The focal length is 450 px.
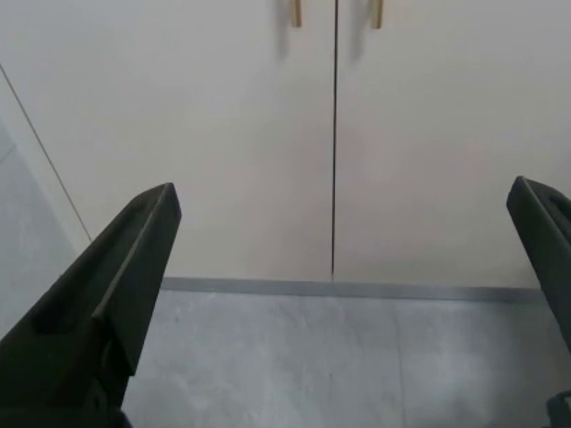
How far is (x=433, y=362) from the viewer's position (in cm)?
74.1

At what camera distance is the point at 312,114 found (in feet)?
1.75

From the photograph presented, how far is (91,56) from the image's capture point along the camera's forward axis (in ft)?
1.67

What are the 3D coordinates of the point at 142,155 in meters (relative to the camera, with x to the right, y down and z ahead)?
(-0.190, -0.078, 0.598)

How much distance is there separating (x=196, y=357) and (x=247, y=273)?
0.17m

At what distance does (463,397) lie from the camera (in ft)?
2.29

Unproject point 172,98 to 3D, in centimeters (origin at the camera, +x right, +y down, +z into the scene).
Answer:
(-13.5, -13.8, 53.4)

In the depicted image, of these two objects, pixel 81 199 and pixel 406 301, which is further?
pixel 406 301

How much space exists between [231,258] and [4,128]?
1.167ft

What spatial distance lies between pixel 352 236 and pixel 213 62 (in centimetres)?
32.0

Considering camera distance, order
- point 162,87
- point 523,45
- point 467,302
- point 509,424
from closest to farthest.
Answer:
point 523,45 → point 162,87 → point 509,424 → point 467,302

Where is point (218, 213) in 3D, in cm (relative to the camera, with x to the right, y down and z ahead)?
(-9.9, -0.2, 65.8)

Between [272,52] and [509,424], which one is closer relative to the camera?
[272,52]

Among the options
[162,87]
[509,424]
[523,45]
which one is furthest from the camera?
[509,424]

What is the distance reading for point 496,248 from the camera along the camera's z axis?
25.91 inches

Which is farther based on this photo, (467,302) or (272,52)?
(467,302)

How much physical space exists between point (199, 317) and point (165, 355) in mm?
90

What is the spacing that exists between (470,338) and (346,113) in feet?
1.61

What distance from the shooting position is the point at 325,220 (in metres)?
0.65

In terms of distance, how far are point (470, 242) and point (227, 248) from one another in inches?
14.76

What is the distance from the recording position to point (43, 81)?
53.4cm

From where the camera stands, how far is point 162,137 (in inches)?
22.59

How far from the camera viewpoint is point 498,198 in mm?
595
